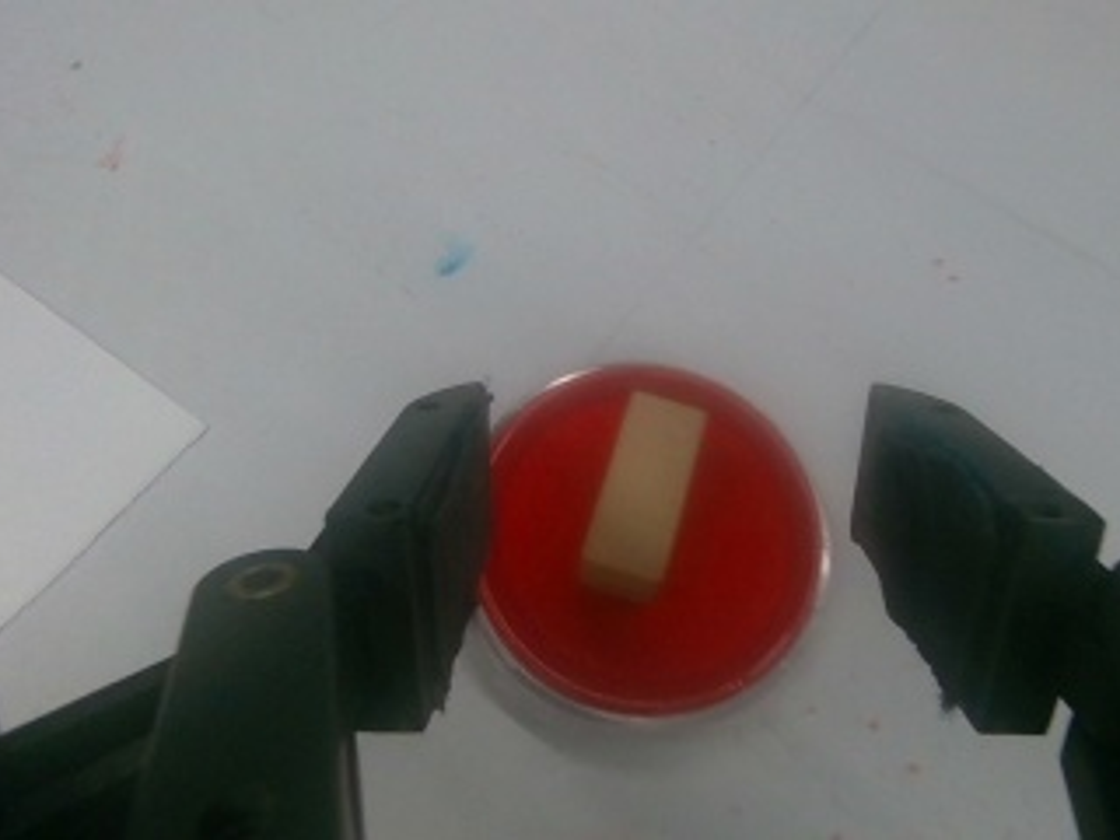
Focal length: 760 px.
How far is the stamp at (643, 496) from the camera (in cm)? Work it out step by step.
Real size ≈ 1.5 cm
Edges: (602, 486), (683, 507)
Size in the image = √((683 − 602)² + (507 − 486)²) = 84 px
Depth = focal length × real size ÷ size in the image = 760 × 1.5 ÷ 84 = 13.6 cm
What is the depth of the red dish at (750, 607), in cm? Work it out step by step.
Real size ≈ 7.5 cm
Edges: (638, 717), (673, 368)
Size in the image = √((673 − 638)² + (717 − 368)²) = 351 px
Depth = focal length × real size ÷ size in the image = 760 × 7.5 ÷ 351 = 16.2 cm
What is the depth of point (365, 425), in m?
0.178
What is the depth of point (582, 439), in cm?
16.7
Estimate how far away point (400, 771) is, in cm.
15.0
